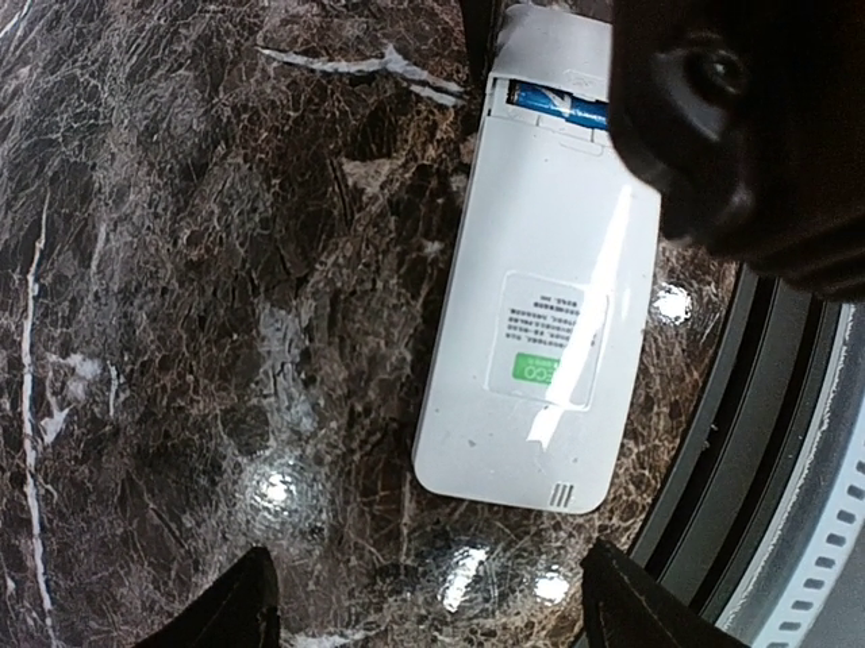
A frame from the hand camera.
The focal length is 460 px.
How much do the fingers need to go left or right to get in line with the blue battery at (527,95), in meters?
0.027 m to the right.
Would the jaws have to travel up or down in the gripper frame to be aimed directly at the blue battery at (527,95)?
Up.
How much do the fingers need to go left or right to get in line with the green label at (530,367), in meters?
0.025 m to the right.
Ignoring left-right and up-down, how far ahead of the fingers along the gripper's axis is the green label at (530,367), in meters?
0.037 m.
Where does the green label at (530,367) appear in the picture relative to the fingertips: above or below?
Above.
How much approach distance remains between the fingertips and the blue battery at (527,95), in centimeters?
7.2 cm.
